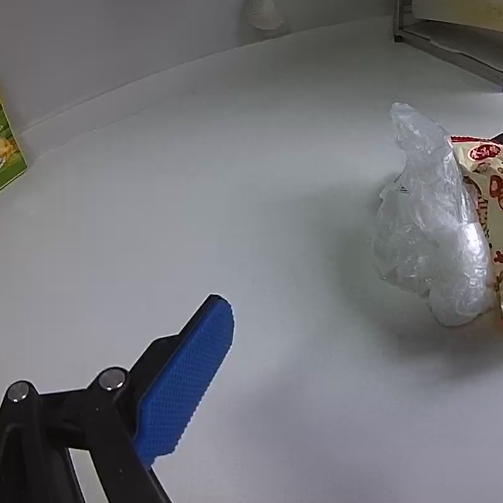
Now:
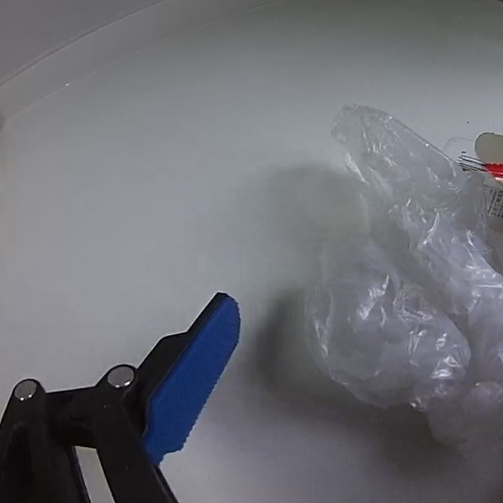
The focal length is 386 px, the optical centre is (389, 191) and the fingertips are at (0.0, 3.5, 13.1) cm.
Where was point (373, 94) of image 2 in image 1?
[346, 137]
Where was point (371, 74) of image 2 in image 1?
[346, 123]
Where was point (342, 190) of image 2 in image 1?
[325, 212]
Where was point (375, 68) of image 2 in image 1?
[349, 118]
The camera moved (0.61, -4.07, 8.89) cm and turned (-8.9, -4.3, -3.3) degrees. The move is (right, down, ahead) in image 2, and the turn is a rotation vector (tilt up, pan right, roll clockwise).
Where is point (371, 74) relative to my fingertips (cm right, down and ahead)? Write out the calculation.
Same point in image 1: (346, 123)
Lens distortion: too large to triangulate
Depth ≈ 24.9 cm
Right of the camera ≈ -1.1 cm
Down from the camera ≈ -7.8 cm
From the fingertips = (right, down, depth) - fingertips = (-1.1, -7.8, 24.9) - (0.0, 3.5, 13.1) = (-1.1, -11.3, 11.8) cm
Between the fingers? no
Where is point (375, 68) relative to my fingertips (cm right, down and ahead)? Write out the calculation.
Same point in image 1: (349, 118)
Lens distortion: too large to triangulate
Depth ≈ 25.5 cm
Right of the camera ≈ -0.9 cm
Down from the camera ≈ -8.4 cm
From the fingertips = (right, down, depth) - fingertips = (-0.9, -8.4, 25.5) - (0.0, 3.5, 13.1) = (-0.9, -11.9, 12.4) cm
Between the fingers? no
